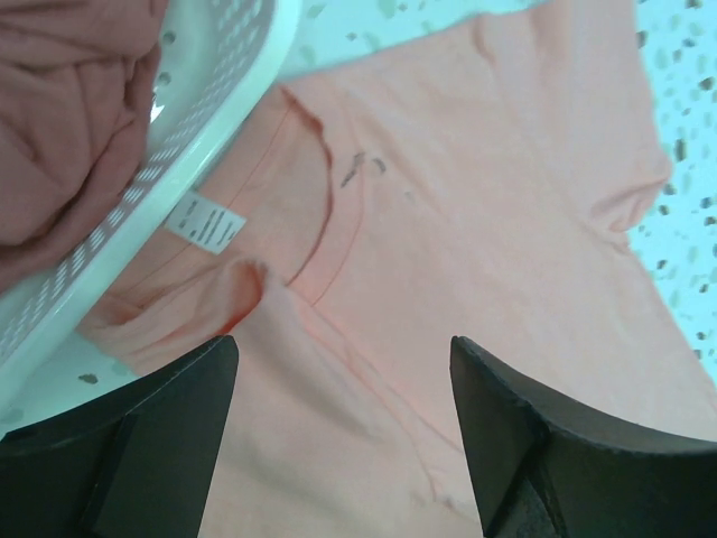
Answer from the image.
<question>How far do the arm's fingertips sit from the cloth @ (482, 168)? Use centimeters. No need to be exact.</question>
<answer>Roughly 22 centimeters</answer>
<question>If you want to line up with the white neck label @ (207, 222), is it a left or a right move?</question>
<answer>Left</answer>
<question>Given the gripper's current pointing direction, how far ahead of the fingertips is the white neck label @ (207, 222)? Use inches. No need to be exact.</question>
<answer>Roughly 4 inches</answer>
